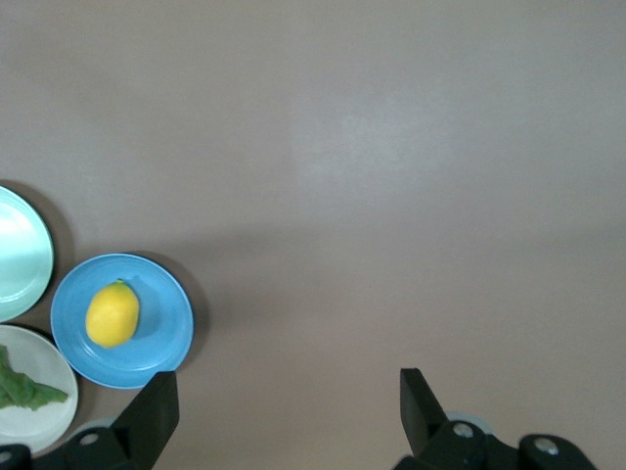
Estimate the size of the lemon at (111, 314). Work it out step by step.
Real size ≈ 7.2 cm
Opposite edges: (93, 296), (132, 335)
Size in the image = √((132 − 93)² + (335 − 296)²) = 55 px
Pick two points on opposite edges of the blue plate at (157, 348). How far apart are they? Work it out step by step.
Real size ≈ 19.4 cm
Opposite edges: (61, 351), (182, 288)
Size in the image = √((182 − 61)² + (351 − 288)²) = 136 px
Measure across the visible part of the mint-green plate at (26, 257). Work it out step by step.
Real size ≈ 14.8 cm
Opposite edges: (26, 203), (26, 309)
Size in the image = 309 − 203 = 106 px
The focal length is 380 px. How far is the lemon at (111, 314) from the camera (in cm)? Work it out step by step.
Depth = focal length × real size ÷ size in the image = 380 × 7.2 ÷ 55 = 49.7 cm
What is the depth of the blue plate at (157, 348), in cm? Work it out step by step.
Depth = focal length × real size ÷ size in the image = 380 × 19.4 ÷ 136 = 54.2 cm
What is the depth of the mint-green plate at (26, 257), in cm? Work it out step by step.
Depth = focal length × real size ÷ size in the image = 380 × 14.8 ÷ 106 = 53.1 cm
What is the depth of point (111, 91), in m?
0.508
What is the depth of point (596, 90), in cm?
52.0
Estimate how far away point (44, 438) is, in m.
0.566
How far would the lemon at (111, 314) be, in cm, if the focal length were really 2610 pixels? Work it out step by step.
Depth = focal length × real size ÷ size in the image = 2610 × 7.2 ÷ 55 = 341.7 cm
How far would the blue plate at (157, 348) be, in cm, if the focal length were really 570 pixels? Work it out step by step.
Depth = focal length × real size ÷ size in the image = 570 × 19.4 ÷ 136 = 81.3 cm
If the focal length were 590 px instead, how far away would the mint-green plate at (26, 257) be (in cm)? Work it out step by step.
Depth = focal length × real size ÷ size in the image = 590 × 14.8 ÷ 106 = 82.4 cm
